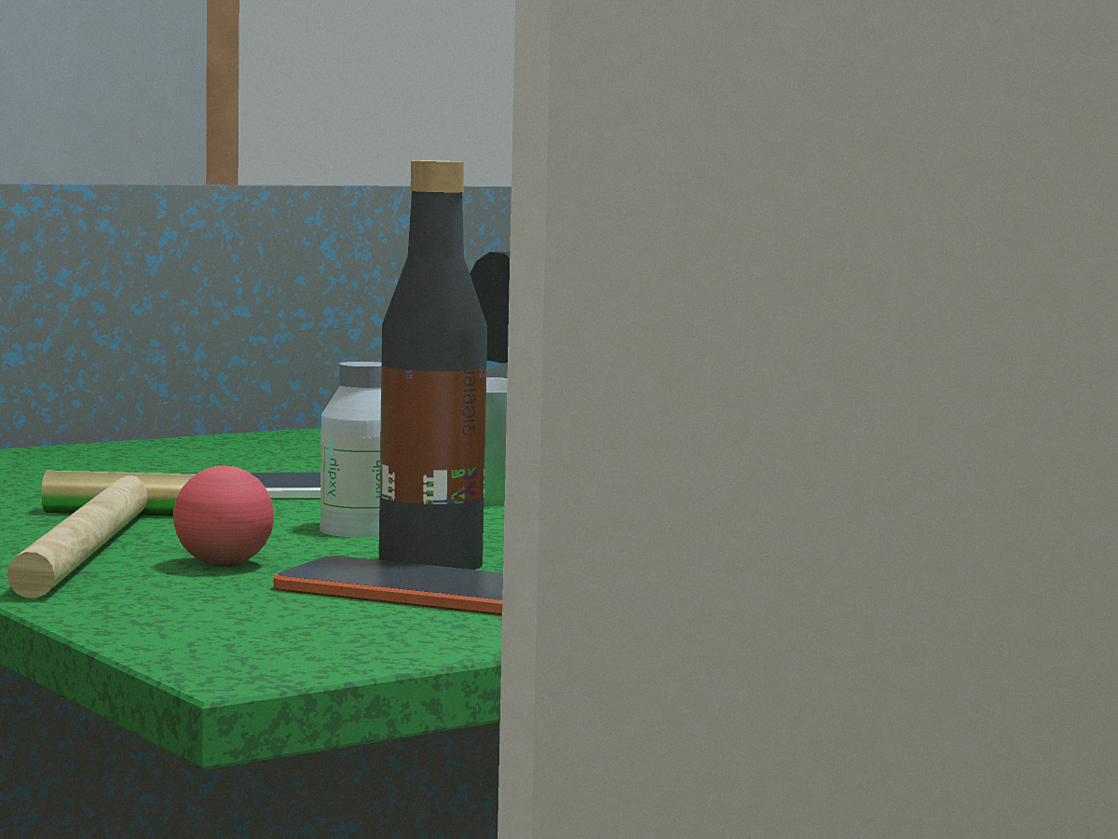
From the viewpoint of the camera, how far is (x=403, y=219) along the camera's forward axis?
193.8cm

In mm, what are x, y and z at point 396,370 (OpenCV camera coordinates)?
(-91, -27, 1278)

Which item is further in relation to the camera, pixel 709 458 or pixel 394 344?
pixel 394 344

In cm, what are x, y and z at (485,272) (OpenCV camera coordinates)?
(-5.2, -10.4, 161.7)

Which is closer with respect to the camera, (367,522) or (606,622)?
(606,622)

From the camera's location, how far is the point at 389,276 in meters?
1.936

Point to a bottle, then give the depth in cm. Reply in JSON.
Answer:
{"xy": [433, 388], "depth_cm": 127.2}

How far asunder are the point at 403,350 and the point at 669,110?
1.713 ft

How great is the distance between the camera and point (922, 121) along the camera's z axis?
84.2 centimetres

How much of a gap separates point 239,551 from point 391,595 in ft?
0.385

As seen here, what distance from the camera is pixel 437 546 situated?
50.54 inches

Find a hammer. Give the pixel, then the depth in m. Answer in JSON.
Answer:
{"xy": [88, 520], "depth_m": 1.295}

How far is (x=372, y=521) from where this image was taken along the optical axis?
1393 millimetres

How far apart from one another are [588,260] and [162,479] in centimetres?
74.1

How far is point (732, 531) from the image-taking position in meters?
0.810

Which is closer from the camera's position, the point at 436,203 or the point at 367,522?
the point at 436,203

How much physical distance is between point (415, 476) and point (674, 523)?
501 mm

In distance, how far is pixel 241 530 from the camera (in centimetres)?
126.8

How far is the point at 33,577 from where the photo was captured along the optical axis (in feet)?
3.901
